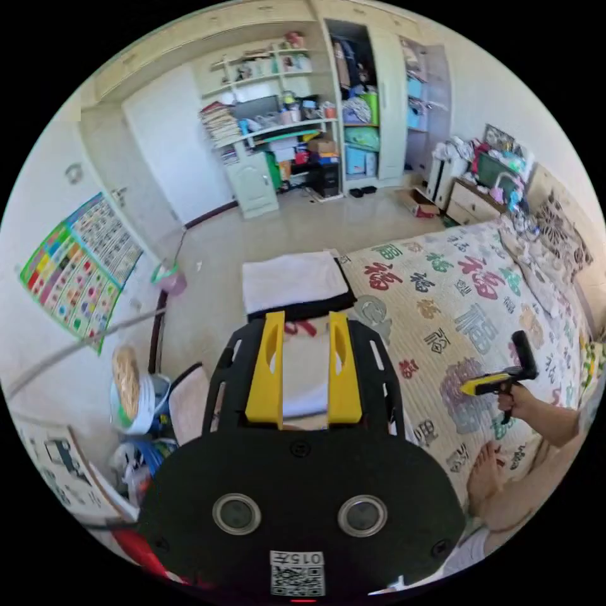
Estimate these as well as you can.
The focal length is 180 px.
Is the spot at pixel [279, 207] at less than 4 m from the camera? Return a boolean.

True

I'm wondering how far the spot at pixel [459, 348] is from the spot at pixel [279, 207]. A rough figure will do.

Approximately 2.2 m

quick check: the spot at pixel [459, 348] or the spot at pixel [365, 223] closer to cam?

The spot at pixel [459, 348]

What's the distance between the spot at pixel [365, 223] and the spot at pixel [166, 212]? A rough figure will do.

Approximately 2.4 m

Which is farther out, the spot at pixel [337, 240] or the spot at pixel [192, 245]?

The spot at pixel [192, 245]

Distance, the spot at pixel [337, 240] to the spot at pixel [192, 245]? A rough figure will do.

Approximately 1.7 m

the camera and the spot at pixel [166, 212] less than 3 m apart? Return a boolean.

True

